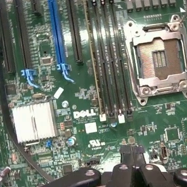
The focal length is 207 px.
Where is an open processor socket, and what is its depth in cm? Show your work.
Location: (159, 59)
Opposite edges: (154, 24), (165, 93)
Size in the image = sqrt((165 - 154)^2 + (93 - 24)^2) = 70 px
Physical size: about 8.4 cm
Depth = focal length * physical size / size in the image = 207 * 8.4 / 70 = 24.8 cm
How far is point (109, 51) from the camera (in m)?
0.246
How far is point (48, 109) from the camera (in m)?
0.237
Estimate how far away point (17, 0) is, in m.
0.240
